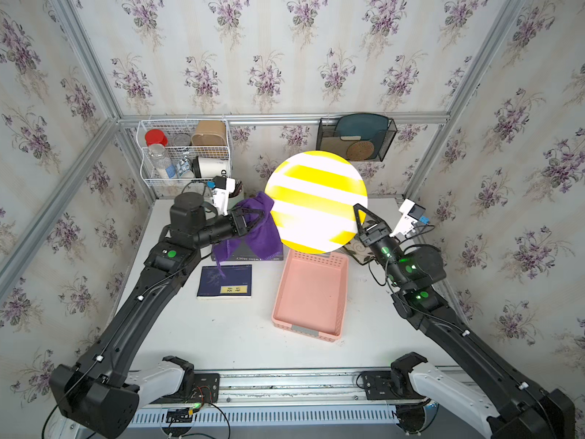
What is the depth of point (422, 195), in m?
1.185
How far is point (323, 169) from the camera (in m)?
0.659
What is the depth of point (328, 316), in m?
0.870
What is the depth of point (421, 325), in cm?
53.7
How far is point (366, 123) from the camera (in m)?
0.923
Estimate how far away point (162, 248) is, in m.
0.507
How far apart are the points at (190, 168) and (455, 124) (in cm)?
96.6
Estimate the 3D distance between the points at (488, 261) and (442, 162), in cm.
40.9
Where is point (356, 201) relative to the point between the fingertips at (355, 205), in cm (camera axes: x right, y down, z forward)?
0.1, -1.0, -0.6
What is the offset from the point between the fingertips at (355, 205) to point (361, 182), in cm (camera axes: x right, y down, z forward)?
1.2, -5.4, -0.9
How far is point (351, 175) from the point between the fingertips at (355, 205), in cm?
7.3
